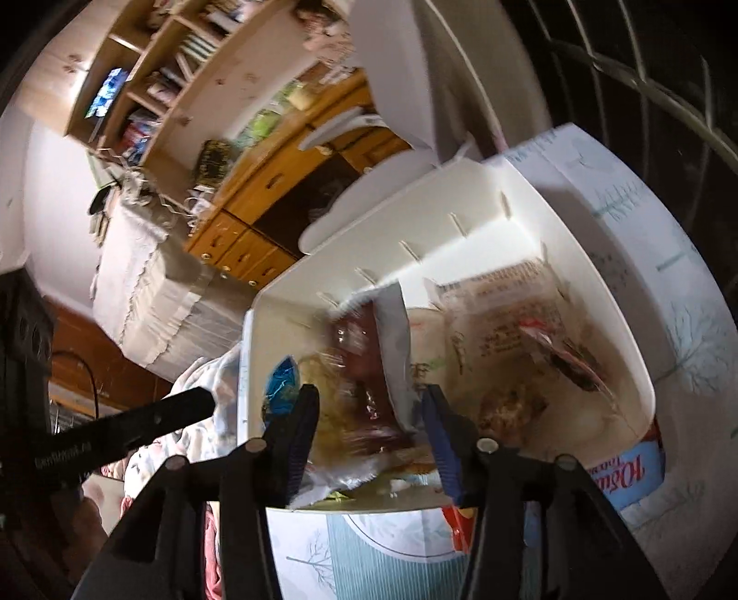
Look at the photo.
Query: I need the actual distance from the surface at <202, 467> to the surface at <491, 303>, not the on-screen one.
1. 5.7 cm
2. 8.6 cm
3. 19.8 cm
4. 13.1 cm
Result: 3
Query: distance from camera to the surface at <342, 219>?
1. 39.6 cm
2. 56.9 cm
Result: 1
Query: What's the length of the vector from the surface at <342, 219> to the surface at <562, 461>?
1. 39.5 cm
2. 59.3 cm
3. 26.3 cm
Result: 1
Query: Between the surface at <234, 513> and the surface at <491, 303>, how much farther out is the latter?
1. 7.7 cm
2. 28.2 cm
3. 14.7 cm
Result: 3
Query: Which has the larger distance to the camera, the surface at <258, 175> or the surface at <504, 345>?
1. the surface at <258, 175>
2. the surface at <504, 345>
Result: 1
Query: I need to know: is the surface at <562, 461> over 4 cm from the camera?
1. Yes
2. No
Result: 1
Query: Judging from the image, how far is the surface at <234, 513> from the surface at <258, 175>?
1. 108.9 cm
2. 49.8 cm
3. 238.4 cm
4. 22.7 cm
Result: 1
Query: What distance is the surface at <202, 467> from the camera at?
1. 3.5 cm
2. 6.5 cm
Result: 2
